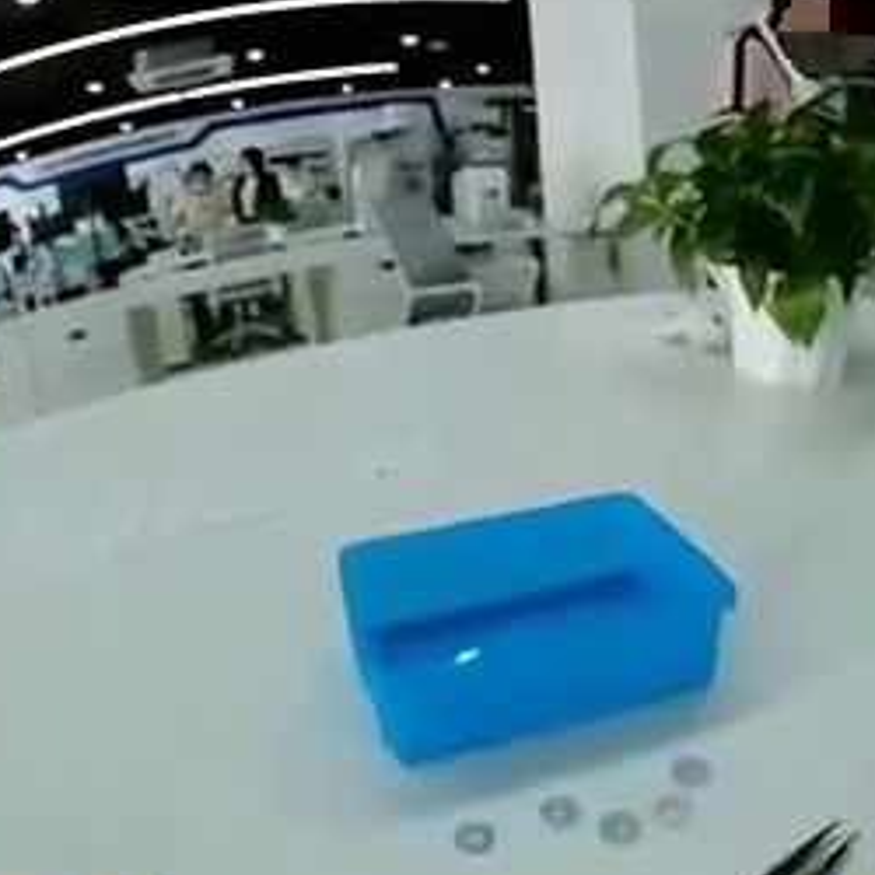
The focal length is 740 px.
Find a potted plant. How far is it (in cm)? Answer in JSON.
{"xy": [792, 201], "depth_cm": 57.6}
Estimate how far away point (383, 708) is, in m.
0.291
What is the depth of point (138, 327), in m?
2.530
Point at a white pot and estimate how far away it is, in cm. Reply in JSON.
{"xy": [771, 358], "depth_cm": 75.9}
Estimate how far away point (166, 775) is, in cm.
31.9
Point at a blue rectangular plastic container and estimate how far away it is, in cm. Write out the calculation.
Pixel: (512, 621)
Opposite edges: (360, 661), (719, 569)
Apparent size = sqrt((719 - 360)**2 + (661 - 569)**2) = 371 px
Actual size ~ 18.9 cm
Depth = focal length * actual size / apparent size = 740 * 18.9 / 371 = 37.7 cm
